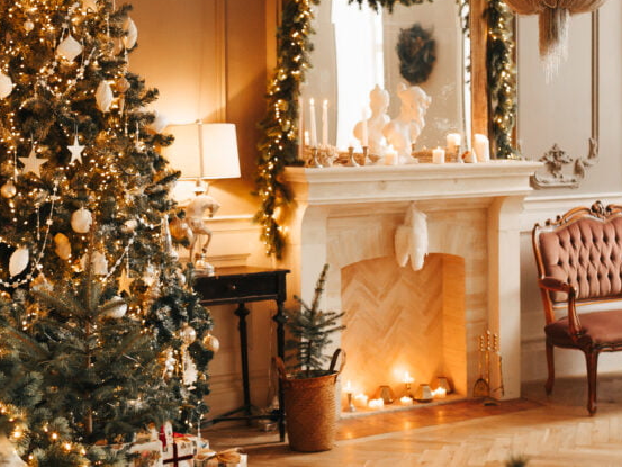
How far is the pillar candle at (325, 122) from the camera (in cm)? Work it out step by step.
Endpoints: (325, 98), (325, 146)
Real size ≈ 26.5 cm
Apparent size = 146 - 98 = 48 px
Focal length ≈ 1040 px
Distance = focal length × real size / apparent size = 1040 × 26.5 / 48 = 574.2 cm
